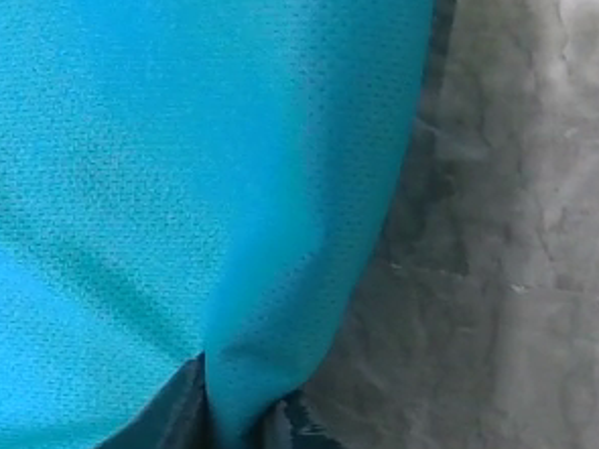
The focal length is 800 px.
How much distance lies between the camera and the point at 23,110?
146 millimetres

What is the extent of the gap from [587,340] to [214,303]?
2.51 inches

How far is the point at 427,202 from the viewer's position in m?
0.136

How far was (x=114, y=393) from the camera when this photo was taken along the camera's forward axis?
151 millimetres

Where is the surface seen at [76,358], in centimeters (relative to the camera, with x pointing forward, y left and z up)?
(15.1, 4.3, -2.6)

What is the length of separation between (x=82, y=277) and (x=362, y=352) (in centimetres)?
5.4

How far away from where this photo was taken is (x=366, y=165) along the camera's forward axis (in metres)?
0.129

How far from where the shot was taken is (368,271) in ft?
0.465

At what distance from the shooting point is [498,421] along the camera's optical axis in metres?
0.138

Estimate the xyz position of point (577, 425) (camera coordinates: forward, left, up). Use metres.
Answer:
(0.134, -0.047, -0.034)

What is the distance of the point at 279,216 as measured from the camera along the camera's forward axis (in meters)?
0.131

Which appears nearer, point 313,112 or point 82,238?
point 313,112

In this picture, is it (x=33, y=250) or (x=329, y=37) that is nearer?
(x=329, y=37)

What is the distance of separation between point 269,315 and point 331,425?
3.3cm

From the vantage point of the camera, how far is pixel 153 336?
14.7 cm

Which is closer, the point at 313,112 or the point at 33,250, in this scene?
the point at 313,112

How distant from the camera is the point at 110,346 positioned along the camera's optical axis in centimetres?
14.9

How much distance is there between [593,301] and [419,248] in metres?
0.030

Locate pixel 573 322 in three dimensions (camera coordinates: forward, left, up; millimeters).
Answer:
(132, -45, -16)

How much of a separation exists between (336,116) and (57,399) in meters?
0.079
